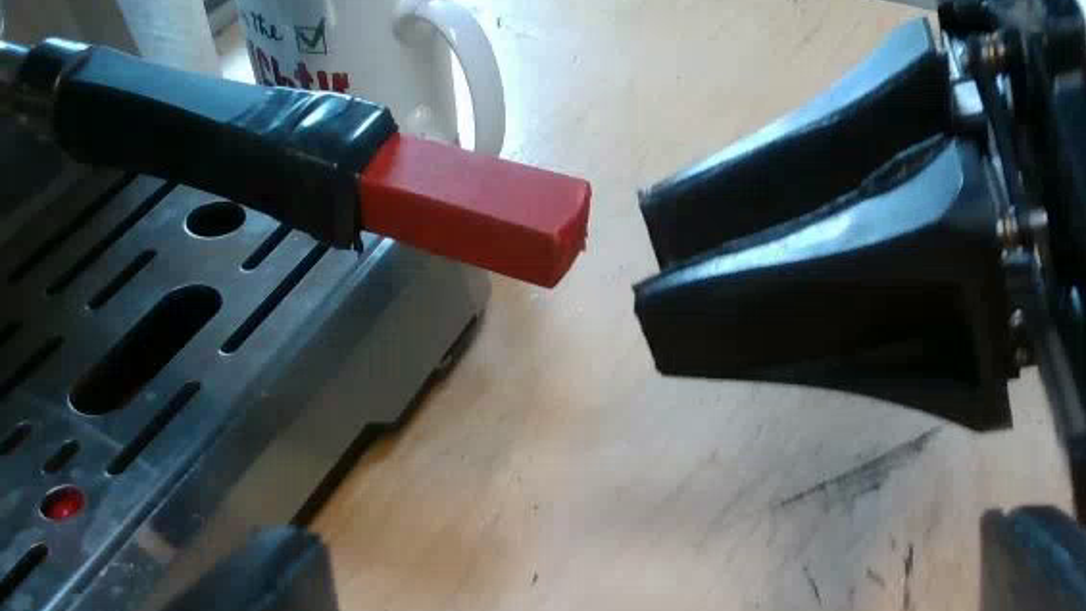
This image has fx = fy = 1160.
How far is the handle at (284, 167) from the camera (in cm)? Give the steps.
Real size ≈ 2.8 cm
Edges: (269, 214), (310, 92)
Apparent size = sqrt((310 - 269)^2 + (214 - 92)^2) = 129 px
Distance from the camera = focal length * real size / apparent size = 1160 * 2.8 / 129 = 25.2 cm
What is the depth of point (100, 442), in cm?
31.7
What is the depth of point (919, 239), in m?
0.203
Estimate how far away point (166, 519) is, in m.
0.303
